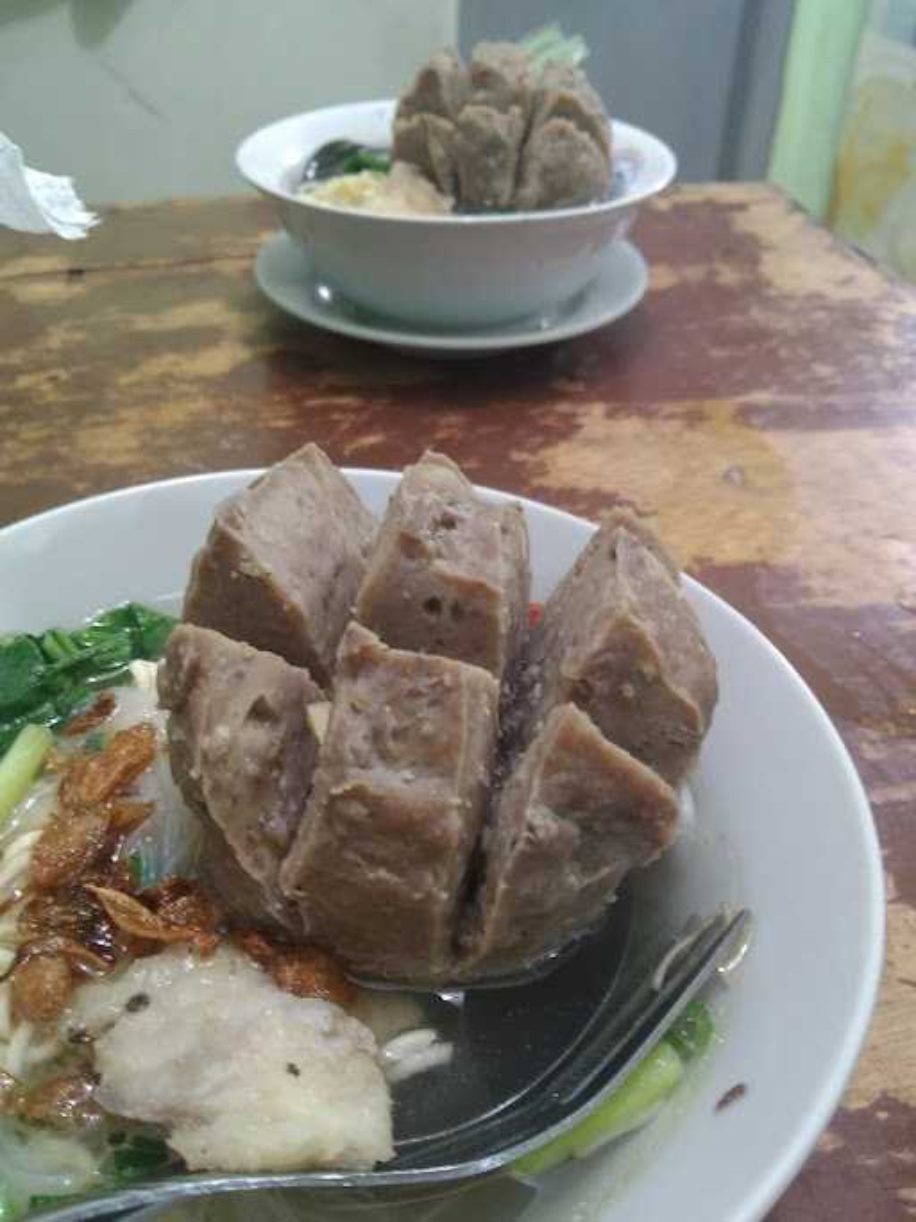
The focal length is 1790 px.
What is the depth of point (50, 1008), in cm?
43.2
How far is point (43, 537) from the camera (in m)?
0.501
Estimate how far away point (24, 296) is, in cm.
79.1
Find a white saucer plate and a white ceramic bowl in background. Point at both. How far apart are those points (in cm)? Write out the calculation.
White saucer plate: at (358, 322), depth ≈ 74.0 cm
White ceramic bowl in background: at (455, 242), depth ≈ 69.1 cm
Difference across the image ≈ 4.6 cm
Depth difference = 74.0 − 69.1 = 4.9 cm
Straight-line distance = √(difference across the image² + depth difference²) = √(4.6² + 4.9²) = 6.7 cm
